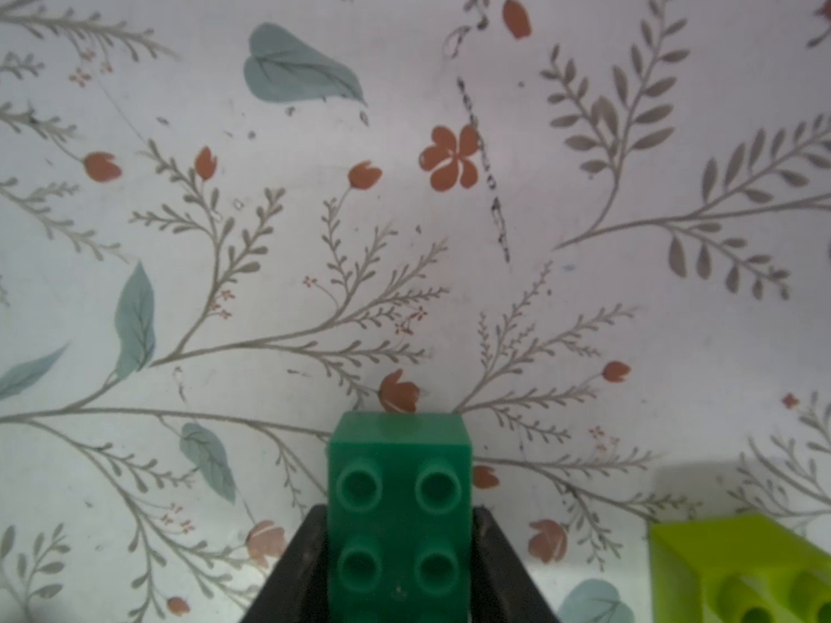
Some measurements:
If the image is rotated 180 degrees, which side of the lime brick at (x=748, y=593) does the dark green brick at (x=400, y=454) end up on: left or right?
Right

If the lime brick at (x=748, y=593) and the dark green brick at (x=400, y=454) are sorted by x with reverse=True, which ends up last, the dark green brick at (x=400, y=454) or the lime brick at (x=748, y=593)?
The dark green brick

